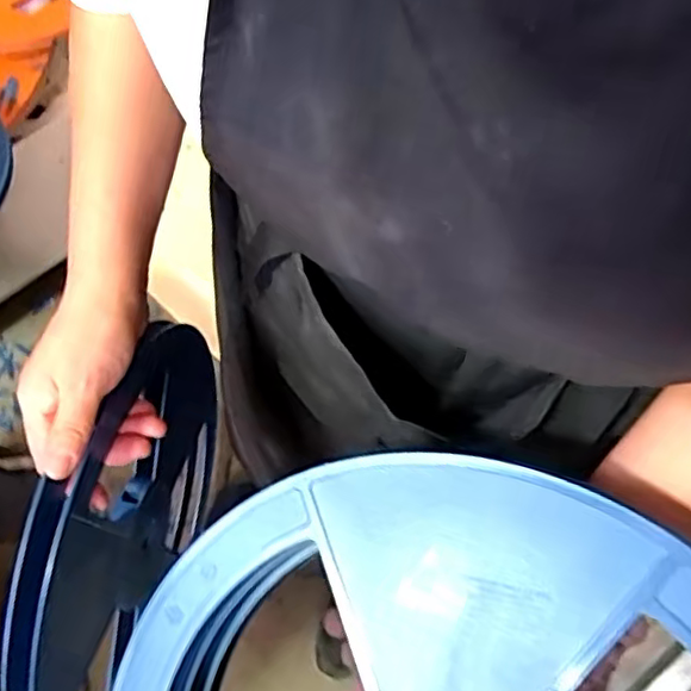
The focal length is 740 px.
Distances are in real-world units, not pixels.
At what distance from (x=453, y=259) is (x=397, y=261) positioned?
2.6cm

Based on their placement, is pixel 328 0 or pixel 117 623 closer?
pixel 328 0

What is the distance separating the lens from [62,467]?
1.249 feet

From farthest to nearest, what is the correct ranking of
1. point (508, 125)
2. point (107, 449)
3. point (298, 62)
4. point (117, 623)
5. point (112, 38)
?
point (117, 623) > point (107, 449) > point (112, 38) > point (298, 62) > point (508, 125)

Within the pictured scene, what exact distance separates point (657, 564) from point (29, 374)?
12.66 inches

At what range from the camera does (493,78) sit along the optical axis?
234mm

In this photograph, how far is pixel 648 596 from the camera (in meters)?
0.318

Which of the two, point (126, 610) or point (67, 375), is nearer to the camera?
point (67, 375)

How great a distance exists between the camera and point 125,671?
37.0 centimetres

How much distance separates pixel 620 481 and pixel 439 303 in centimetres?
15.6

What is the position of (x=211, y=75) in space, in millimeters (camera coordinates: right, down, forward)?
(-55, -107, 291)

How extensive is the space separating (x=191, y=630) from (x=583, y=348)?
0.235 meters

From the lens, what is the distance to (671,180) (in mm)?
229

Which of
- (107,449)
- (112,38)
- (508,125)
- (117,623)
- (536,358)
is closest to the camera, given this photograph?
(508,125)

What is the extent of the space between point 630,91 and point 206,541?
27.1cm

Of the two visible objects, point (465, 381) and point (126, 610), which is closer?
point (465, 381)

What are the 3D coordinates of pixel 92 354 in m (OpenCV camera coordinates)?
(-0.141, 0.005, 0.392)

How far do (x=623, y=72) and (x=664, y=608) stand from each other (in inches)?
8.41

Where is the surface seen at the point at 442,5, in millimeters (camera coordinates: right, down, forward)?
(26, -100, 226)

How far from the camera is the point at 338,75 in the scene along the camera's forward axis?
264 mm

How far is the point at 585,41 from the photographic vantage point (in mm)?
210

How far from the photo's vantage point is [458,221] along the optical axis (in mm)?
284

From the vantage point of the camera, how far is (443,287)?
31.1 cm
